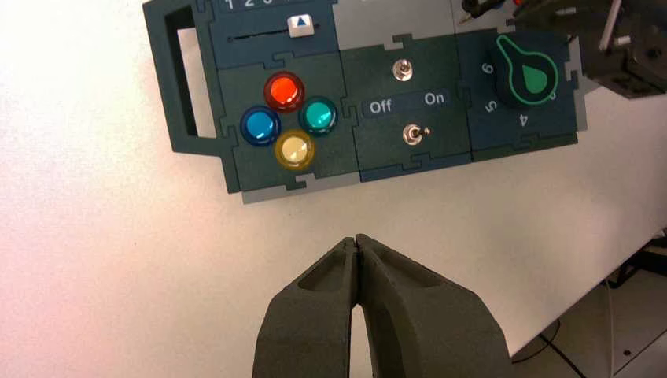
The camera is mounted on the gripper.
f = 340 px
**How far does the camera sit from the slider seen at (301,26)?**
Approx. 26cm

**Could you check which is nearer to the camera, pixel (287,331) or pixel (352,209)?**
Pixel (287,331)

**How far does pixel (553,16) lie from the point of view of this shot?**
Approx. 22cm

**How far is pixel (260,232) from where the picture was taken?**
Approx. 37cm

**How far does the camera sit from pixel (93,275)?**
Approx. 36cm

**Distance of pixel (315,142) from the lens?**
Approx. 28cm

